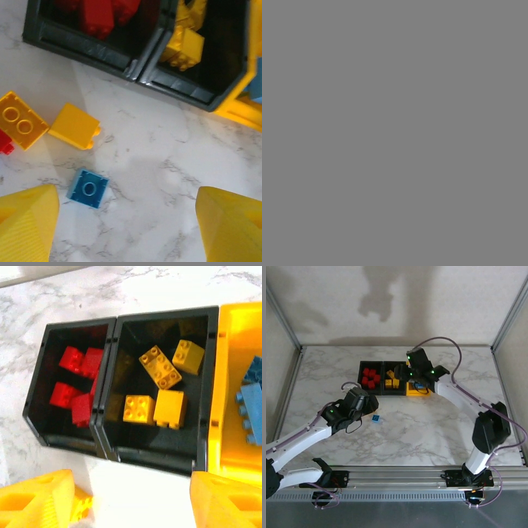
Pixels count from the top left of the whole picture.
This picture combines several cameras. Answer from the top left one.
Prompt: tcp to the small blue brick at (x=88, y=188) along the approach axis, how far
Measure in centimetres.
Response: 8.7

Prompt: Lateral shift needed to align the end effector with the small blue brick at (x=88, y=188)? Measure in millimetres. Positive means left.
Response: 40

